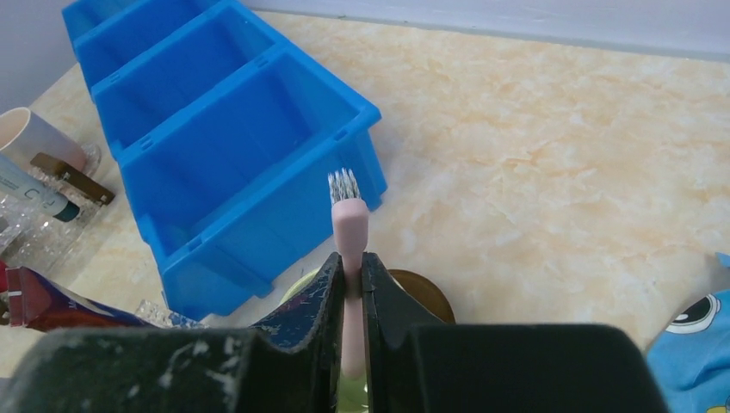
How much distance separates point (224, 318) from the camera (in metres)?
0.36

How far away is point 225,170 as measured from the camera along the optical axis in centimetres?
40.9

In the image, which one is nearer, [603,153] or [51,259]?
[603,153]

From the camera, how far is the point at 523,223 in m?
0.33

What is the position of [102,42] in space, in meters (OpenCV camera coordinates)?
(-0.373, -0.236, 0.522)

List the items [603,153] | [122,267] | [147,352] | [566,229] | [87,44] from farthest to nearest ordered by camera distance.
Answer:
[87,44]
[122,267]
[603,153]
[566,229]
[147,352]

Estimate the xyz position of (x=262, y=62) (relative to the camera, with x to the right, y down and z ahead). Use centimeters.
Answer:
(-10.1, -14.5, 36.6)

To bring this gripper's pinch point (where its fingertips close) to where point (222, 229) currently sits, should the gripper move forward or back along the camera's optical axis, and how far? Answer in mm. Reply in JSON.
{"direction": "forward", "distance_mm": 121}

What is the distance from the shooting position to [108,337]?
3.3 centimetres

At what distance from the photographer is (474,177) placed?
0.37m

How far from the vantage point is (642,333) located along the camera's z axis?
0.867 feet

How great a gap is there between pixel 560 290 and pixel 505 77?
249 millimetres

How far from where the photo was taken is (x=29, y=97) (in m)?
0.74

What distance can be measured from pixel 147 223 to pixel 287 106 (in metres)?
0.19

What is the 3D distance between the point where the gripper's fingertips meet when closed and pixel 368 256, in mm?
16

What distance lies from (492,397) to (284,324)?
0.06 meters

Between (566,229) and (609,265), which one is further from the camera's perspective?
(566,229)

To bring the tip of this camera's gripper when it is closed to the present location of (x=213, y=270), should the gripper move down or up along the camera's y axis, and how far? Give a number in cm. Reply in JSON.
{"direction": "down", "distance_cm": 2.9}

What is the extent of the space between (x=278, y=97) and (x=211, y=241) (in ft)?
0.61

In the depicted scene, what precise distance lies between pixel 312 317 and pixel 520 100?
1.282ft

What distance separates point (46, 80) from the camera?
2.491ft

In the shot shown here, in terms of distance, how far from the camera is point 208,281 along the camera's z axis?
0.30 metres

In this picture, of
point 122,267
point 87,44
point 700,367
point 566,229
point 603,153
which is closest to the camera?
point 700,367

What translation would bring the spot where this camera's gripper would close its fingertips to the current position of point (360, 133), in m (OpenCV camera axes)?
(0.000, -0.080, 0.147)

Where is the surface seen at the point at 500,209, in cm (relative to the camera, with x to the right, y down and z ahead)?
(12.5, 0.1, 34.2)

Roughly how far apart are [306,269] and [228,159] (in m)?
0.15
